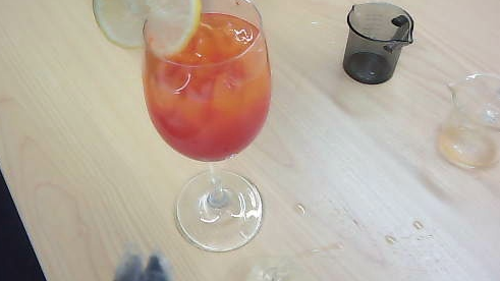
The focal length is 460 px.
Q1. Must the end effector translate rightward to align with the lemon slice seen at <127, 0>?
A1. No

